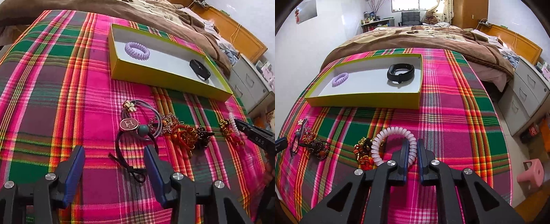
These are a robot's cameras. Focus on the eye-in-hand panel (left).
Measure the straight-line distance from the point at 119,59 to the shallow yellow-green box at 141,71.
3.5 centimeters
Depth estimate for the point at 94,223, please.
9.2 centimeters
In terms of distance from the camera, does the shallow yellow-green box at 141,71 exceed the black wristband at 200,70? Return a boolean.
False
